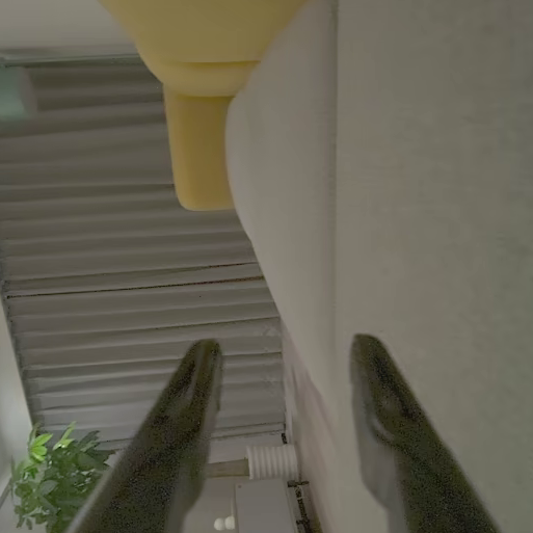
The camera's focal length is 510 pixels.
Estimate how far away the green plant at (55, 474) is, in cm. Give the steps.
Physical span ≈ 61.8 cm
Endpoints: (26, 525), (76, 439)
Span in the image = √((76 - 26)² + (525 - 439)²) = 99 px
Depth = focal length × physical span / span in the image = 510 × 61.8 / 99 = 318.4 cm
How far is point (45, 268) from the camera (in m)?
3.719
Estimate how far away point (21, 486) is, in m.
3.334
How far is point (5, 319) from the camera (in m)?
3.741
